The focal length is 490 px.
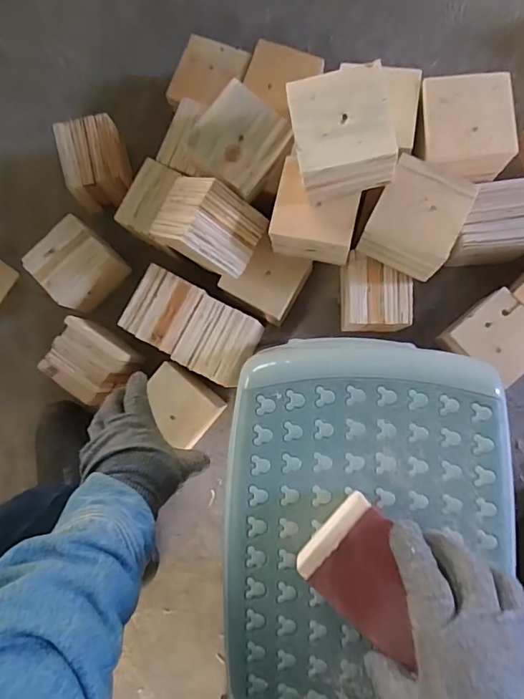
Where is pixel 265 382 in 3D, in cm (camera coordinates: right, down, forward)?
(0.3, 2.7, 39.7)

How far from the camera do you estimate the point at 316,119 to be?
47.5 cm

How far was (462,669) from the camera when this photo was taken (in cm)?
26.9

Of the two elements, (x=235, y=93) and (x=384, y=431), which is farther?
(x=235, y=93)

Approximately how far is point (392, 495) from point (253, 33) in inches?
27.92

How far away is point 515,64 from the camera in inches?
27.22

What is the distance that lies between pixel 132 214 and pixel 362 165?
32.5cm

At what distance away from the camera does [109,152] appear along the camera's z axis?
2.213ft

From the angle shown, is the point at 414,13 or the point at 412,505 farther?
the point at 414,13

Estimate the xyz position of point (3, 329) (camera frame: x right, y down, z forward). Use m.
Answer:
(-0.405, -0.031, 0.772)

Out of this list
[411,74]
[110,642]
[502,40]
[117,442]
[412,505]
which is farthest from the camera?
[502,40]

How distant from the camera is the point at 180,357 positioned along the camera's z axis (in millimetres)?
627

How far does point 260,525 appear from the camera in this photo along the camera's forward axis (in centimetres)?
38.8

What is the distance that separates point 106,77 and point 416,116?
502 millimetres

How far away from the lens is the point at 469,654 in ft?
0.90

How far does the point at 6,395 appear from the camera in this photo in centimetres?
77.2

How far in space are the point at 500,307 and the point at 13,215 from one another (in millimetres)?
746

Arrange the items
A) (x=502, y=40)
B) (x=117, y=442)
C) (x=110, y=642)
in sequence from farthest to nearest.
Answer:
(x=502, y=40), (x=117, y=442), (x=110, y=642)

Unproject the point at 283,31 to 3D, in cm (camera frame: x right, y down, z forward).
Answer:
(3.2, -47.7, 73.9)

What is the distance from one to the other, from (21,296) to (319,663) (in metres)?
0.64

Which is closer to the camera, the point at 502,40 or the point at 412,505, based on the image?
the point at 412,505

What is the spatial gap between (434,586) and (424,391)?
0.14 m

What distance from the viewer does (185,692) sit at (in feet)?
2.26
